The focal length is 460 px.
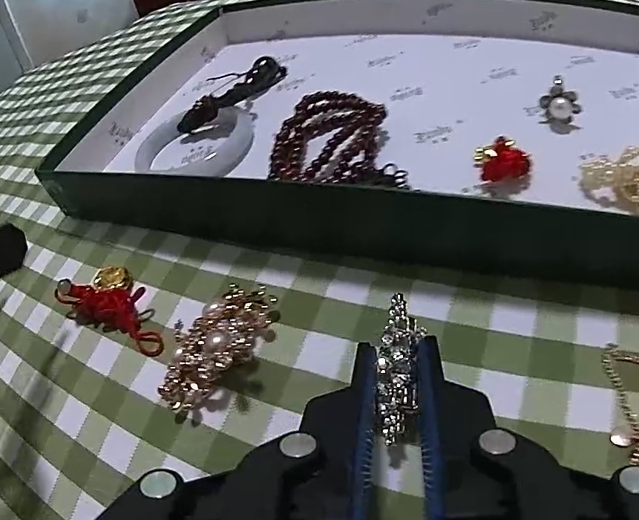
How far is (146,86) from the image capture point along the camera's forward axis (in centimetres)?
27.9

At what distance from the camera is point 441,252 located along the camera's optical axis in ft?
0.49

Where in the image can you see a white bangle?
(157,151)

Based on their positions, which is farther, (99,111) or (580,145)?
(99,111)

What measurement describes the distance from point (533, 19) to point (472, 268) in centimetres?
20.6

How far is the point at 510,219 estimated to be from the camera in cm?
12.6

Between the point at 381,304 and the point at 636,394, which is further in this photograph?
the point at 381,304

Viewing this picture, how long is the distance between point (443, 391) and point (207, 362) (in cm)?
7.5

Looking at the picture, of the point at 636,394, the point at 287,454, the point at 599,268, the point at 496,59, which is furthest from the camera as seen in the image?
the point at 496,59

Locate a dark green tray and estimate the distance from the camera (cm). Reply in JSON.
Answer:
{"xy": [409, 223], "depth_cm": 14.4}

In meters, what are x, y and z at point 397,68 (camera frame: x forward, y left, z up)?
(0.256, -0.045, 0.116)

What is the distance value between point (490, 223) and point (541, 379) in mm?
51

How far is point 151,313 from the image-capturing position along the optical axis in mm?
175

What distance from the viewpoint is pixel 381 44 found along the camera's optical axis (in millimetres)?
284

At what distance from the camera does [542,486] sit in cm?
5.9

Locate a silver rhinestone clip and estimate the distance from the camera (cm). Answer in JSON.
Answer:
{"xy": [398, 372], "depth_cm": 12.0}

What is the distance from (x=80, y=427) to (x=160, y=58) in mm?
244

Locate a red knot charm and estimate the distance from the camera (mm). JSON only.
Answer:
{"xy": [505, 163], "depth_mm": 166}

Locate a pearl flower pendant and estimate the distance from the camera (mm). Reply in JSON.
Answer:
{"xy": [559, 102], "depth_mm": 183}

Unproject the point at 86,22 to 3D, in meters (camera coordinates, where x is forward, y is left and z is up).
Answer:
(2.042, 1.353, 1.270)

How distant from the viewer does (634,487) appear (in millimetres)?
53

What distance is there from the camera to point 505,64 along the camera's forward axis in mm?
239
